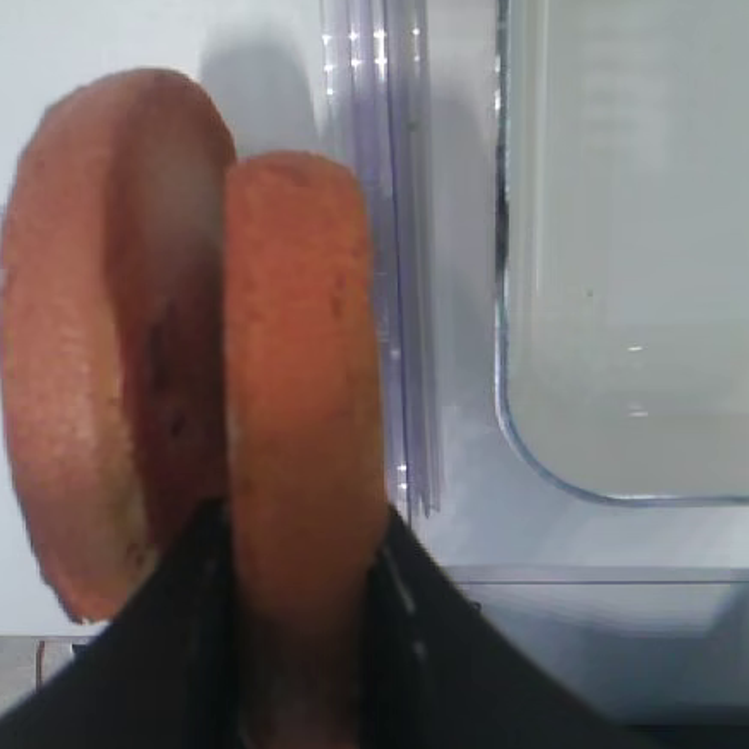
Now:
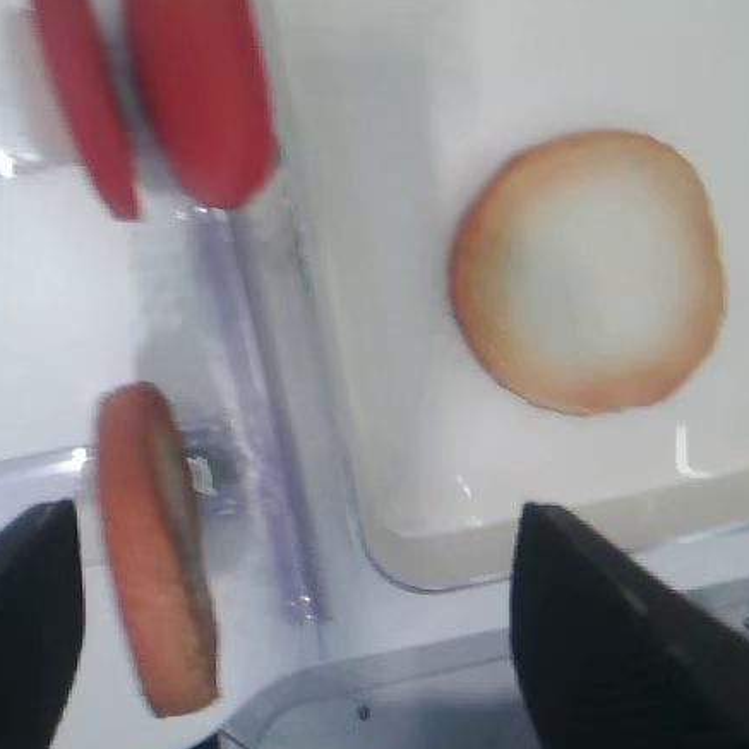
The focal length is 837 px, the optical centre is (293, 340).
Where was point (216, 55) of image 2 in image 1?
out of view
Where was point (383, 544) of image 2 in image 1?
[537, 418]
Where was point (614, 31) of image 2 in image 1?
out of view
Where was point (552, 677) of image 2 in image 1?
on the gripper
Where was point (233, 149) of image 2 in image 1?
out of view
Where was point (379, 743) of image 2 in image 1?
hidden
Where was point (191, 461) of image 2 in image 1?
hidden
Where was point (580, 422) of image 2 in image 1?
out of view
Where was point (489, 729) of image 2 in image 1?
[624, 660]
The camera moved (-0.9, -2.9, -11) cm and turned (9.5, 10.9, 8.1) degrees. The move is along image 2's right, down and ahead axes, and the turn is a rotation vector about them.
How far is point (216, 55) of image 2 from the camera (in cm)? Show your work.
Match in image 1: out of view, so can't triangulate
Depth: about 20.4 cm
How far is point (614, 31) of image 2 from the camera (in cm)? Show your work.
Match in image 1: out of view, so can't triangulate
Depth: about 28.7 cm
